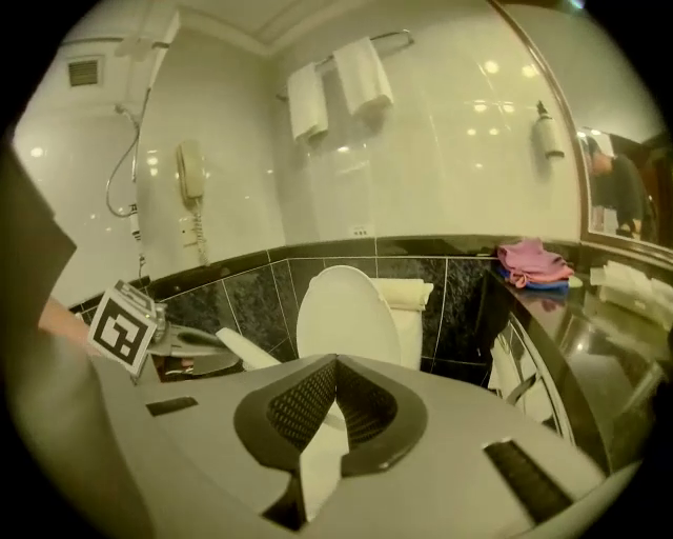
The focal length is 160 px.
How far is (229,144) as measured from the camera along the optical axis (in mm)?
463

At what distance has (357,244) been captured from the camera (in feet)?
1.89

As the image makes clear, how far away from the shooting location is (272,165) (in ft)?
2.16

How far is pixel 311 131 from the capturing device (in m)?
0.43

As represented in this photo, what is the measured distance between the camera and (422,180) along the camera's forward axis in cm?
40.1

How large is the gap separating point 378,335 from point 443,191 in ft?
1.47

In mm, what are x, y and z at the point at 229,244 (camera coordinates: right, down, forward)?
(-414, -117, 535)

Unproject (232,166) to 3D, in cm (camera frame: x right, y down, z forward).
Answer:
(-42.2, -43.7, 49.8)

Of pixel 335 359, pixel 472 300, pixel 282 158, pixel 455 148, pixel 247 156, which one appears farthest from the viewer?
pixel 282 158

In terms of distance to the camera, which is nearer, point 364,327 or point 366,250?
point 364,327

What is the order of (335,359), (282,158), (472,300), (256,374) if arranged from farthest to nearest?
(282,158)
(472,300)
(335,359)
(256,374)

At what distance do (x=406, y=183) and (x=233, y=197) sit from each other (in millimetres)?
631

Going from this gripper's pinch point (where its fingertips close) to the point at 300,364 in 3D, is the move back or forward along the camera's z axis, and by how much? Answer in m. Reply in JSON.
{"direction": "back", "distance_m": 0.018}

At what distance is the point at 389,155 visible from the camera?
0.42m

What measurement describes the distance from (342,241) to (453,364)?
667 mm

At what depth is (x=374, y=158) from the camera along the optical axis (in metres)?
0.45

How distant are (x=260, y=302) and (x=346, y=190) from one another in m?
0.59

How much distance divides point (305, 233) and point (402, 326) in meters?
0.54

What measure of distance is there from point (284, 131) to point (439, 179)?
2.298ft

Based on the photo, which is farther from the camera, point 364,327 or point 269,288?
point 269,288

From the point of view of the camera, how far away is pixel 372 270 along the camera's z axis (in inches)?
22.62

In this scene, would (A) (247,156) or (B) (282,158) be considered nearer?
(A) (247,156)

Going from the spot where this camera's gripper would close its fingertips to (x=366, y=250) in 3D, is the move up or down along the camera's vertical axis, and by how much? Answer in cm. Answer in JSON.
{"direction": "up", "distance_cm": 14.4}

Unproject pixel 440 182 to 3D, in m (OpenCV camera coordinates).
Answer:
(0.299, -0.270, 0.378)

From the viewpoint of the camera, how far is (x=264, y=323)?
682 millimetres

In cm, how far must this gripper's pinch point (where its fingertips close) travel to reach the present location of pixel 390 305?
39.3

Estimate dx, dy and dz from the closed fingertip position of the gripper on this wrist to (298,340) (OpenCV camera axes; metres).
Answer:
(-0.131, 0.176, 0.418)
